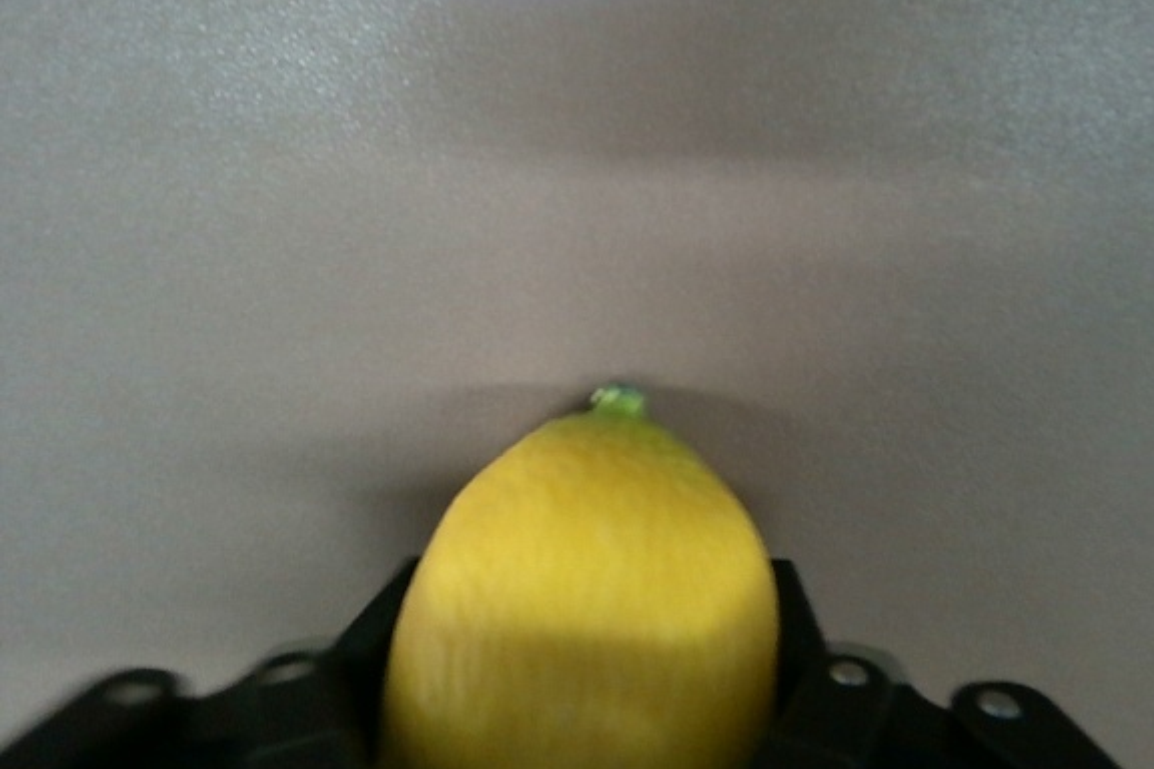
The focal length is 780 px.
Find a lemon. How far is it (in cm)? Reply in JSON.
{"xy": [586, 637], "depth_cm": 9.7}
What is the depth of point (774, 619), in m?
0.119
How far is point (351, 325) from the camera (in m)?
0.144
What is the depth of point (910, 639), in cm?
16.8
